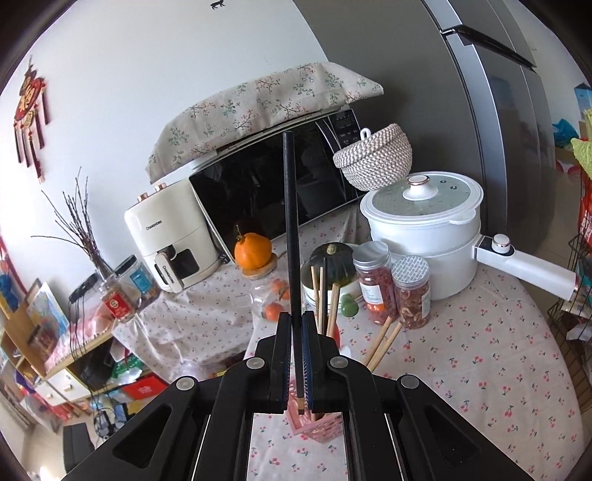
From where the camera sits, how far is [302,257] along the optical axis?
631mm

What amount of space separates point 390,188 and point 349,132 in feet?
0.683

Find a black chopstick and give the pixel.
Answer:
(291, 222)

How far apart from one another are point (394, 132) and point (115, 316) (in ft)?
3.002

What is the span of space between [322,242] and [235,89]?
1.545ft

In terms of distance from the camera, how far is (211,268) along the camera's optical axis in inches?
24.76

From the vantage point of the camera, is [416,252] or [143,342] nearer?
[416,252]

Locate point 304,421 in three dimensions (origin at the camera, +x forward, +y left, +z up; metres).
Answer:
(0.211, -0.008, -0.182)

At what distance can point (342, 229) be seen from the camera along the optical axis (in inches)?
25.76

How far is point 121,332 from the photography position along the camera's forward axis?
57.3 centimetres

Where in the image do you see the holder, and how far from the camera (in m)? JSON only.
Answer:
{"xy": [322, 431], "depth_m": 0.217}

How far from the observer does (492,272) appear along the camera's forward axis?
1.107 feet

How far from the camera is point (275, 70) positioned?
0.642 m

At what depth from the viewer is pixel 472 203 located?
25.9 cm

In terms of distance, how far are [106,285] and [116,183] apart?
39.7cm

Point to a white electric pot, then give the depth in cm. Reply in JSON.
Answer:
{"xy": [426, 233], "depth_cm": 28.7}

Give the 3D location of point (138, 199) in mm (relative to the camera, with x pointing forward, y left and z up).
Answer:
(537, 470, 181)

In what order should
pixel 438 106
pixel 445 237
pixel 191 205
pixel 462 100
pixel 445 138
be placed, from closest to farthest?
pixel 445 237 < pixel 462 100 < pixel 438 106 < pixel 445 138 < pixel 191 205

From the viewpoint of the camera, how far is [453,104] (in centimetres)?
34.7

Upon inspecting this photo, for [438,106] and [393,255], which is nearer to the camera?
[393,255]
